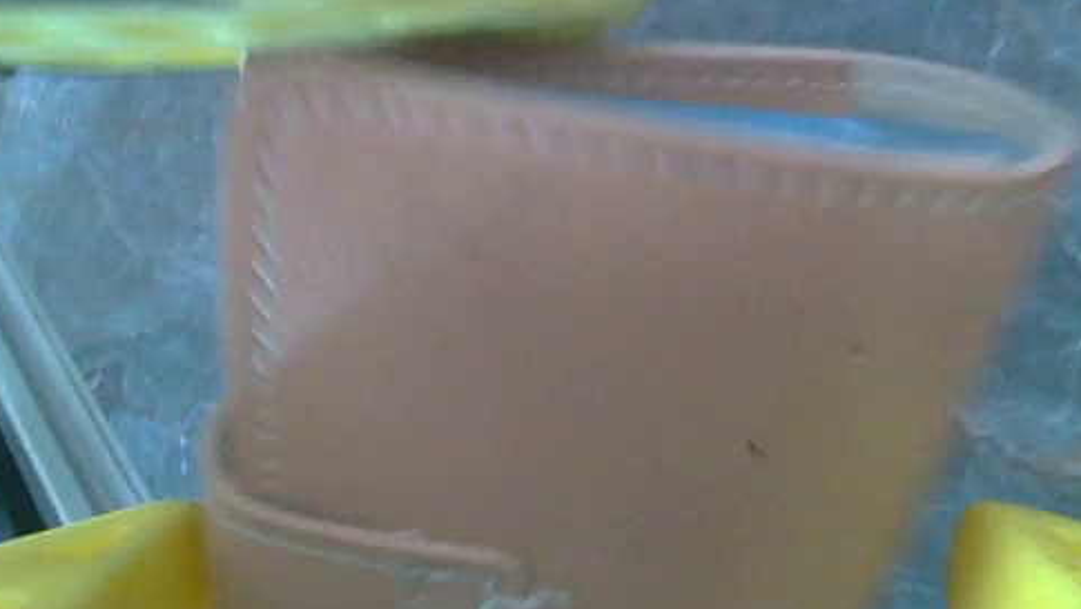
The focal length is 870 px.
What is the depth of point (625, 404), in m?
0.073
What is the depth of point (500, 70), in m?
0.075
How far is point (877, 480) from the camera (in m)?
0.076
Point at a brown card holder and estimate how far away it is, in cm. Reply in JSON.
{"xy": [600, 380], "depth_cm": 7.2}
